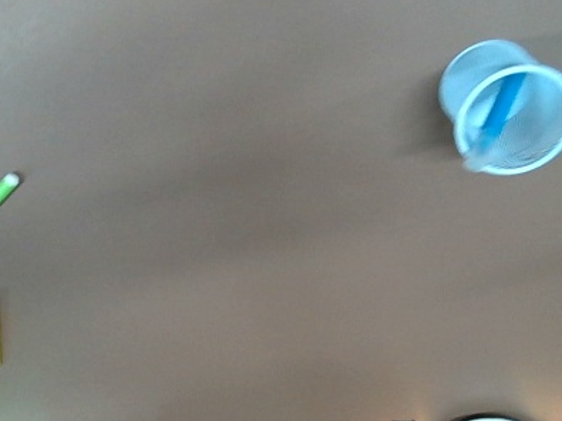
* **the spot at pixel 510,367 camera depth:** 67.8 centimeters
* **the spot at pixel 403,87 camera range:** 52.9 centimeters
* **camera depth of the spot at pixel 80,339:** 72.8 centimeters
